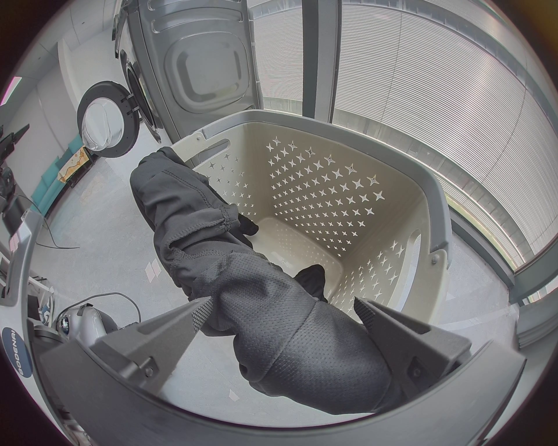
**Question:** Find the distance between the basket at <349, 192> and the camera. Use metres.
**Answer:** 0.253

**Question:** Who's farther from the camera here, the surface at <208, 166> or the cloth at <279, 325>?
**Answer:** surface at <208, 166>

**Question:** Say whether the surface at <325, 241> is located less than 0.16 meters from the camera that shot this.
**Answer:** no

